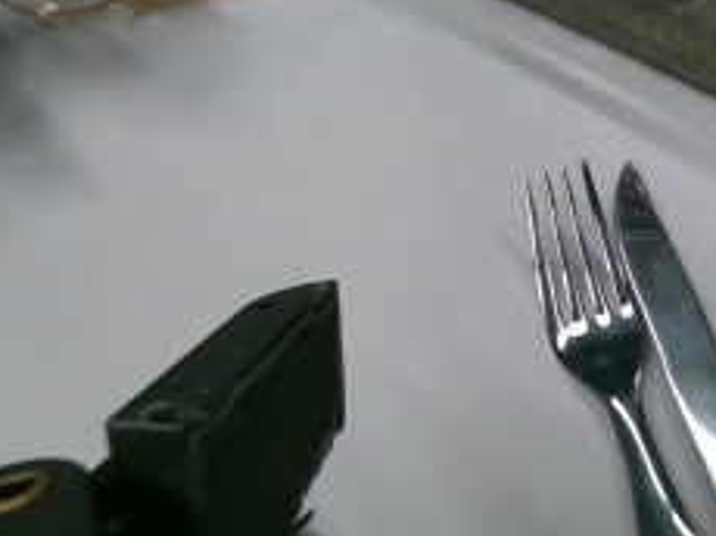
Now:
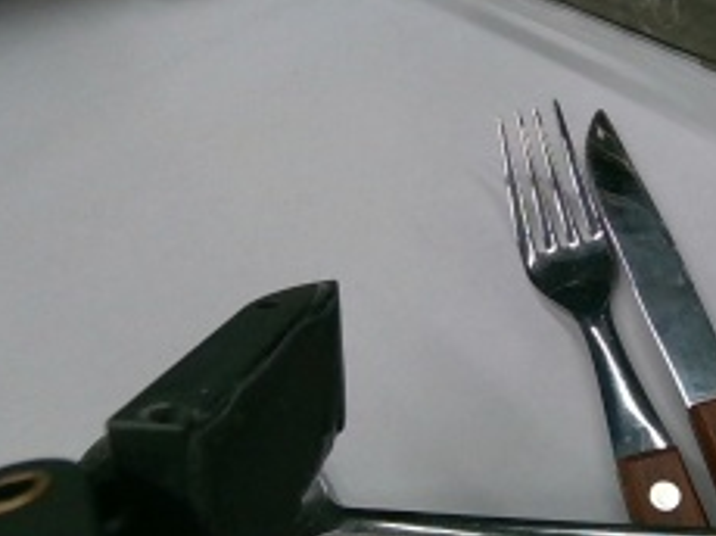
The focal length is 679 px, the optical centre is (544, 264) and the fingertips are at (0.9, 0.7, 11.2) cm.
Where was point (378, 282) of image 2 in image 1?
[396, 347]
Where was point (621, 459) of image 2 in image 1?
out of view
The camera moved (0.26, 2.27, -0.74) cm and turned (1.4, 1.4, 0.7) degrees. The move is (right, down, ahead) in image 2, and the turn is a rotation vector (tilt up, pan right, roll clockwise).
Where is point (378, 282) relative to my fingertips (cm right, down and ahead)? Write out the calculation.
In image 1: (396, 347)
Lens distortion: small
With the camera's turn undone = (396, 347) rotated by (-1.4, -1.4, -0.7) degrees = (379, 366)
Disparity in y = 366 - 282 = 84 px
Pixels from centre = 366 - 264 = 102 px
Depth = (focal length × move down - pixels from centre × move ahead) / disparity = (679 × 2.27 - 102 × (-0.74)) / 84 = (1541.33 - (-75.48)) / 84 = 1616.81 / 84 = 19.2 cm
Right of the camera = (x - centre x) × depth / focal length = (378 - 544) × 19.2 / 679 = -4.7 cm
Down from the camera = (y - centre y) × depth / focal length = (282 - 264) × 19.2 / 679 = 0.5 cm
From the fingertips = (right, down, depth) - fingertips = (-4.7, 0.5, 19.2) - (0.9, 0.7, 11.2) = (-5.6, -0.2, 8.0) cm
Would the fingertips close on that exact spot? no
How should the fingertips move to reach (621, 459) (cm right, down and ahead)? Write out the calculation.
In image 1: out of view, so can't triangulate
Depth ≈ 13.7 cm
Right of the camera = (x - centre x) × depth / focal length = (621 - 544) × 13.7 / 679 = 1.6 cm
Down from the camera = (y - centre y) × depth / focal length = (459 - 264) × 13.7 / 679 = 3.9 cm
From the fingertips = (right, down, depth) - fingertips = (1.6, 3.9, 13.7) - (0.9, 0.7, 11.2) = (0.7, 3.2, 2.5) cm
Would the fingertips close on that exact spot? no
